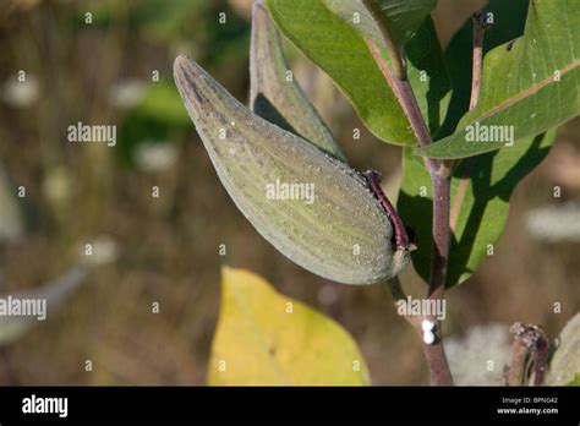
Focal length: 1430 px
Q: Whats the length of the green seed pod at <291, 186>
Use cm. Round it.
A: 9 centimetres
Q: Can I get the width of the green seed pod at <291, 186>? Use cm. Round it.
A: 3 centimetres
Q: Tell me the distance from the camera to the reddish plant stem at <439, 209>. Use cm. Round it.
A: 44 centimetres
